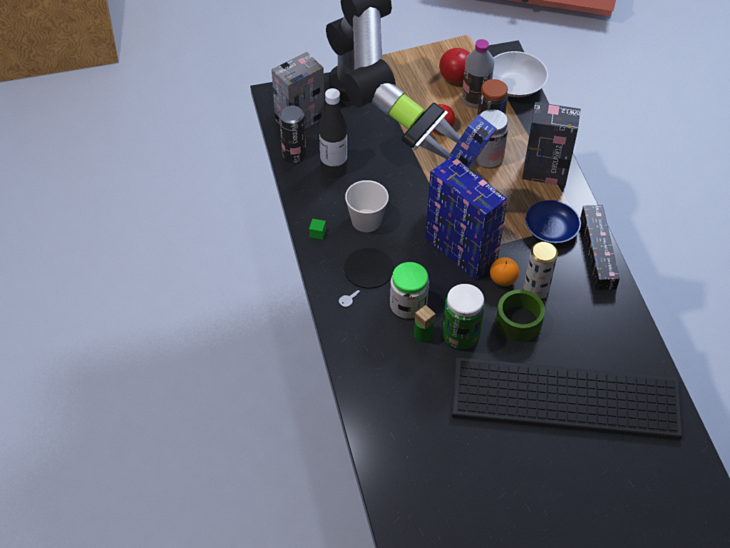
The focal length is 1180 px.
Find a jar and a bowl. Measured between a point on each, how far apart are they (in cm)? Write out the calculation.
Jar: pixel (497, 141), depth ≈ 255.9 cm
Bowl: pixel (520, 73), depth ≈ 280.6 cm
Gap in the image plane ≈ 20.8 cm
Depth gap = 280.6 - 255.9 = 24.7 cm
Distance = √(gap in the image plane² + depth gap²) = √(20.8² + 24.7²) = 32.3 cm
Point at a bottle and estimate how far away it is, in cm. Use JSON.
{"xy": [333, 138], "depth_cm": 250.5}
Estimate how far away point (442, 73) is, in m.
2.760
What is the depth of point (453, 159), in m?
2.358
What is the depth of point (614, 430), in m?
2.221
